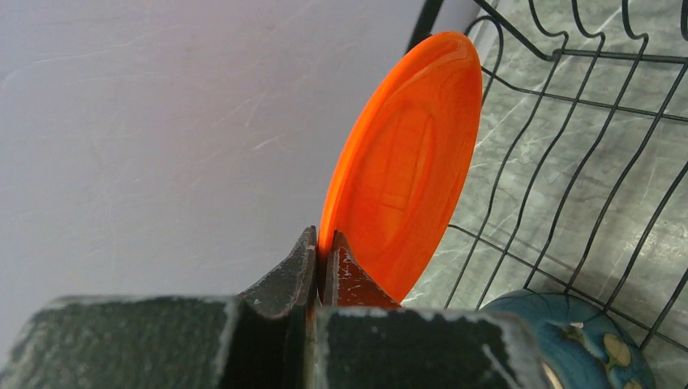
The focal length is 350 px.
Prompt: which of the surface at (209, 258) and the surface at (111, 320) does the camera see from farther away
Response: the surface at (209, 258)

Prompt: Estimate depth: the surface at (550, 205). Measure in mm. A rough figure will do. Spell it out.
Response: two hundred ninety-five millimetres

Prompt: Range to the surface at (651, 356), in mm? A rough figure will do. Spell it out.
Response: two hundred thirty-nine millimetres

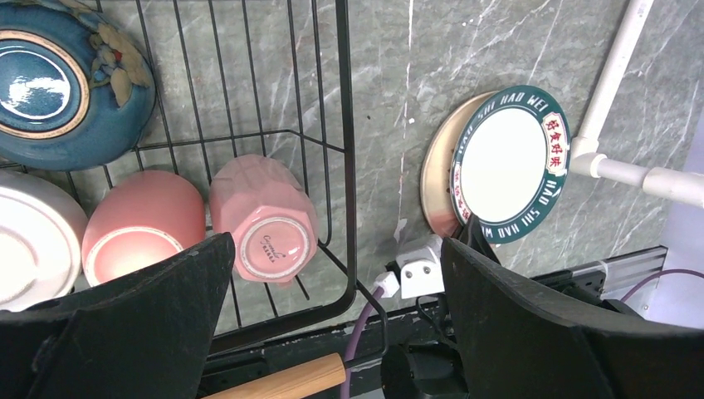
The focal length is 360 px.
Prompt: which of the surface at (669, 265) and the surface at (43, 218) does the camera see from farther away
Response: the surface at (669, 265)

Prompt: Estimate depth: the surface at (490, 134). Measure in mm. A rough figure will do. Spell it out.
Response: four hundred thirty-eight millimetres

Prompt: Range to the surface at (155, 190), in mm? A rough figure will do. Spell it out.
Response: two hundred sixty-seven millimetres

